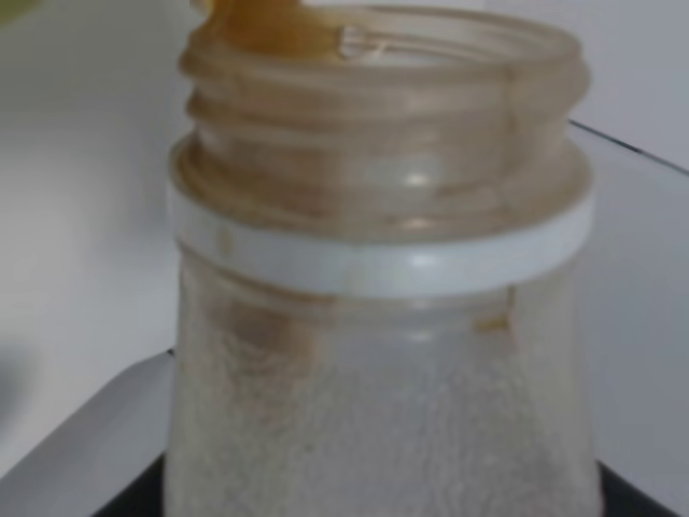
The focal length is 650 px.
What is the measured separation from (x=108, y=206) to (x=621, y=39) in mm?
395

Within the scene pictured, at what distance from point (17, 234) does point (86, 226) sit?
0.03 metres

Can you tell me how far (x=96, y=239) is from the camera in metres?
0.23

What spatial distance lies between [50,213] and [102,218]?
23mm

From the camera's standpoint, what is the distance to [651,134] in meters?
0.51

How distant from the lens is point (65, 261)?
22.0 cm

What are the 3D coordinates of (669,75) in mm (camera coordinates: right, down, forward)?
(233, -132, 478)

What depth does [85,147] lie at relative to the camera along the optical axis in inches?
8.01

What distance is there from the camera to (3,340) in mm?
216

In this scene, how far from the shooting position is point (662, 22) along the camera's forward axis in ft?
1.51

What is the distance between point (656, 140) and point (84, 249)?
1.441ft

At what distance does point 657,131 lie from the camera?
50.3 cm

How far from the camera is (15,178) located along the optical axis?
0.19 m

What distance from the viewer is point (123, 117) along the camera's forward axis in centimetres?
21.1

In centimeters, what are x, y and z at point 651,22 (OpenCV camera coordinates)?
(21.3, -16.5, 46.2)

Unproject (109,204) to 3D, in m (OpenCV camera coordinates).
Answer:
(-0.081, -0.019, 0.225)
